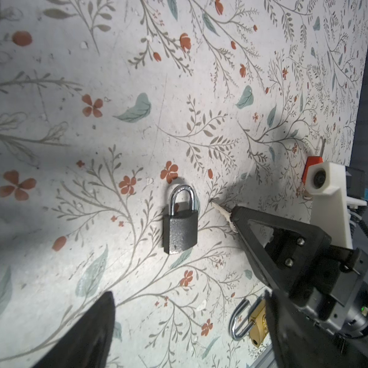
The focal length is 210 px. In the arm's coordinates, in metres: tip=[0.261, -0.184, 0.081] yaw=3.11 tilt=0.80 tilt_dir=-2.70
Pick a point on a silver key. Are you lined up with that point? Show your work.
Silver key: pixel (221, 210)
Going straight down, the gripper lands at: (121, 252)
Gap right in the picture ≈ 0.106 m
Gap up in the picture ≈ 0.010 m
Picture right, in the arm's axes = (cos(yaw), sin(yaw)) = (cos(3.11), sin(3.11)) = (-1.000, 0.032)
Picture up, in the arm's axes = (-sin(yaw), cos(yaw)) = (-0.032, -1.000)
Move = gap right × picture right + gap up × picture up = 0.106 × (-1.000, 0.032) + 0.010 × (-0.032, -1.000) = (-0.106, -0.007) m
Target = tip + move = (0.261, -0.184) + (-0.106, -0.007) = (0.155, -0.191) m
Length of the move = √((-0.106)² + (-0.007)²) = 0.106 m
Lined up (within 0.02 m)? 0.106 ≥ 0.02, so no
